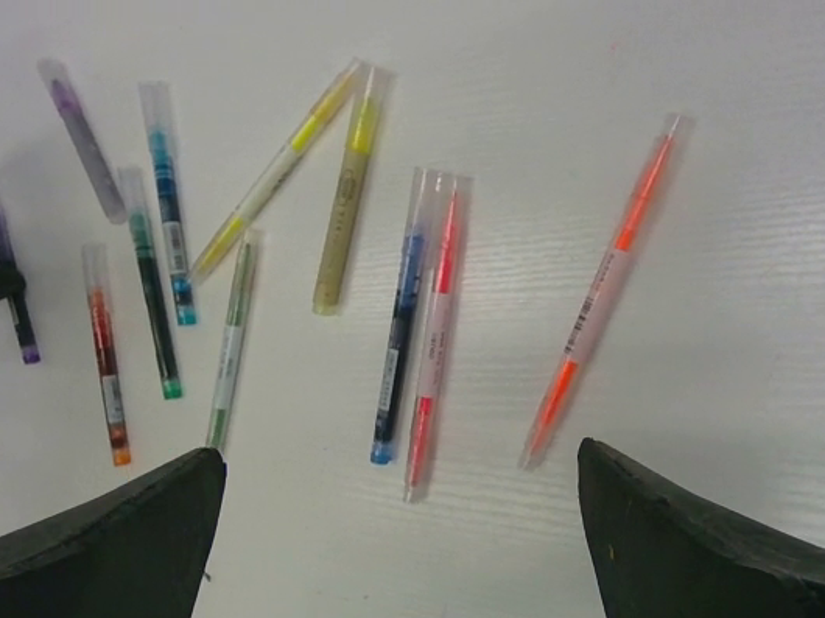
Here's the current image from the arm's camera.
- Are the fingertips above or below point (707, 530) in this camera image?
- In the camera image, the fingertips are above point (707, 530).
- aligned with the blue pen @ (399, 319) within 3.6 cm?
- no
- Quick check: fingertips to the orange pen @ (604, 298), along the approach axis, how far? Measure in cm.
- Something like 10.1 cm.
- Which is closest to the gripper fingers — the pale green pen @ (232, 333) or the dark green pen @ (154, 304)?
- Closest is the pale green pen.
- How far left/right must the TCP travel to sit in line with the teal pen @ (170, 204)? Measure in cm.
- 13.7 cm to the left, more or less.
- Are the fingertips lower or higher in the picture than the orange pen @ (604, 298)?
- In the picture, the fingertips appear lower than the orange pen @ (604, 298).
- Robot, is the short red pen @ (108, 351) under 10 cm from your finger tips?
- no
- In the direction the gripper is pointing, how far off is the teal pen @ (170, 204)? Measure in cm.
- Still 22.0 cm.
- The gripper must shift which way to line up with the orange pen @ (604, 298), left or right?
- I'm going with right.
